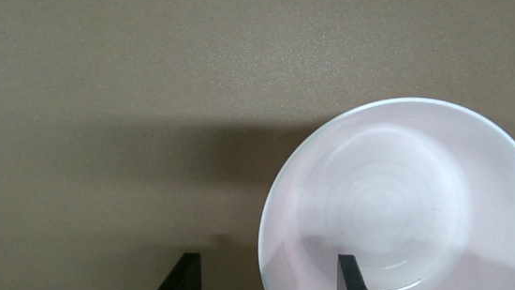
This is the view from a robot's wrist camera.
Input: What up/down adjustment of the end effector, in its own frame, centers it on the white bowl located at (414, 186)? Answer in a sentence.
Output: I'd say 0.033 metres up.
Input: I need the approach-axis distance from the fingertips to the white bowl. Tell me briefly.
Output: Roughly 0.026 metres ahead of the tips.
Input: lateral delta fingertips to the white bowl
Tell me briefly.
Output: About 0.074 metres right, I think.
